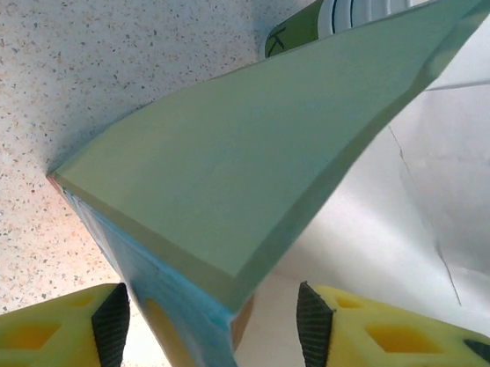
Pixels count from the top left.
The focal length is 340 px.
[request] Quick one: lateral offset from the jaws to the green-and-white cup at x=357, y=4?
[reply] 0.105 meters right
